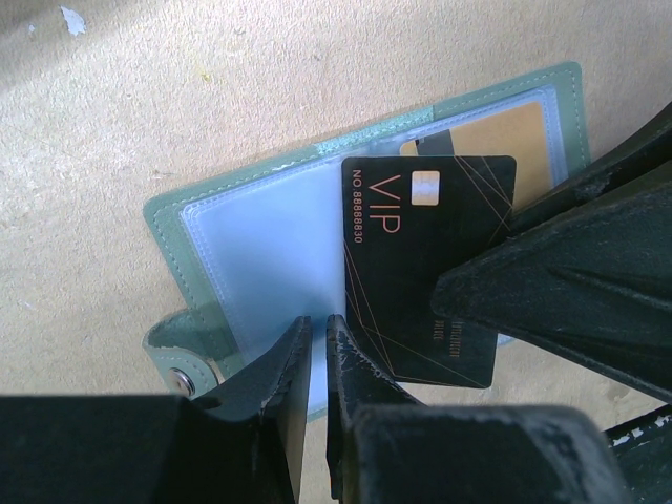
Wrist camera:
Getting the dark card to the card holder @ <236, 246> means moving it which way on screen, right or left?
Answer:
Left
Does a 3.1 cm forward stroke of the gripper leave the fingertips short of the card holder @ <236, 246>? Answer yes or no.
Answer:
No
